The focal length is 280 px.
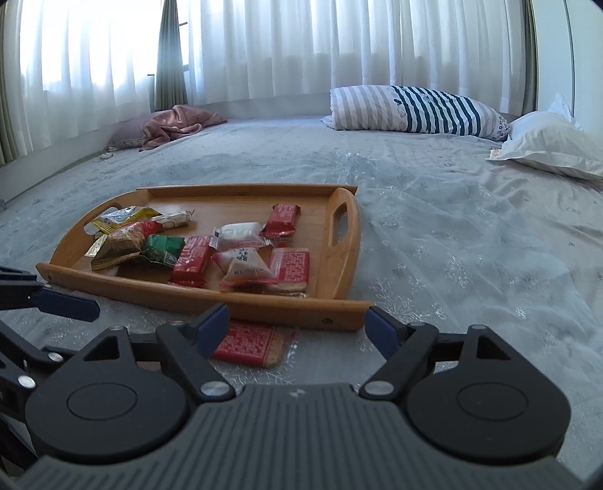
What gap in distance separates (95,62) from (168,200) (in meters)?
1.27

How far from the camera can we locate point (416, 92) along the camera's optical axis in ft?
3.83

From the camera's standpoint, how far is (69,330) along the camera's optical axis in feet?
0.59

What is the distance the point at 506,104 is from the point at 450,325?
179.0 cm

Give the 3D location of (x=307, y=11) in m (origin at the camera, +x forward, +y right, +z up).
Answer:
(1.269, 0.053, 1.357)

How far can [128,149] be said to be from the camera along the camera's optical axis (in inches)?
45.22

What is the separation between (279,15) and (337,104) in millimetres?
849

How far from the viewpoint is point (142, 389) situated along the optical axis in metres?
0.05

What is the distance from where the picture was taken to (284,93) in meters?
1.55

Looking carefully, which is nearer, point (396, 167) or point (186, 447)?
point (186, 447)

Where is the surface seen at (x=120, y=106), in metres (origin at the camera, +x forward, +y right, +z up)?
(1.194, -0.981, 0.732)

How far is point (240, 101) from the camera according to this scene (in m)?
1.64

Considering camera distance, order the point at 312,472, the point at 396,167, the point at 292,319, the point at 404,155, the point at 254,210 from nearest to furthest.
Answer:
the point at 312,472, the point at 292,319, the point at 254,210, the point at 396,167, the point at 404,155

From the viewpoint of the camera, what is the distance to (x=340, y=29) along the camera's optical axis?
4.227 ft

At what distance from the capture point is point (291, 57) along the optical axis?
1.44 metres

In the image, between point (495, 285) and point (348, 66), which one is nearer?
point (495, 285)

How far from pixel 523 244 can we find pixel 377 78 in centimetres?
146.8

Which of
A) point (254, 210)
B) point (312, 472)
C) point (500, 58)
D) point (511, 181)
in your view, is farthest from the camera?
point (500, 58)

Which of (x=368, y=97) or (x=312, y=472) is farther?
(x=368, y=97)

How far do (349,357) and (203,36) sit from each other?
1.98m

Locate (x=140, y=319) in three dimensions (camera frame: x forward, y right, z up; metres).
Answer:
(0.204, -0.133, -0.067)

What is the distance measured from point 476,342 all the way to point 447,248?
0.767ft

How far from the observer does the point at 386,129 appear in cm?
108.4
